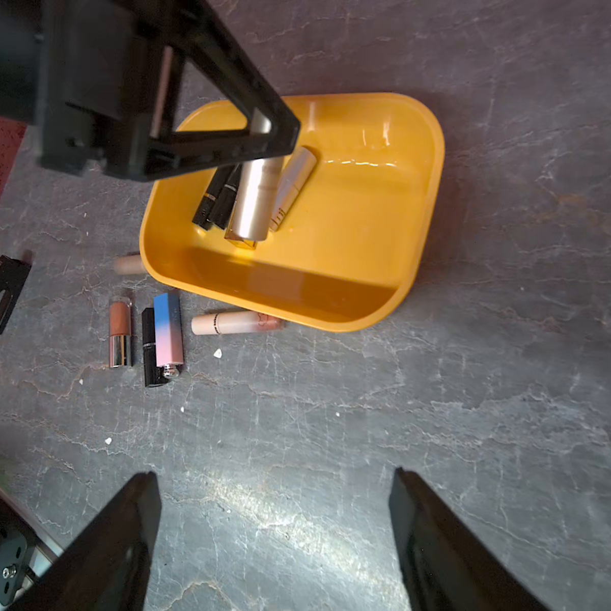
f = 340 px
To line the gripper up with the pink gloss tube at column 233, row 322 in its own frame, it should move 0.036m left and 0.072m down.
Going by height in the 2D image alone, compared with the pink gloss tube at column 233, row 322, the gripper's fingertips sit lower.
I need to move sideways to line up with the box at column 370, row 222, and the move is 0.084m right.
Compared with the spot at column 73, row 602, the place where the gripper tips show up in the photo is higher.
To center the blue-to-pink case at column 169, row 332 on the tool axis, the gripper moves 0.103m left and 0.093m down.
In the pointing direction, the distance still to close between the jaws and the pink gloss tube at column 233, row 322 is 0.212m.
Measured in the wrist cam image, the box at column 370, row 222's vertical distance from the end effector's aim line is 0.011m up.
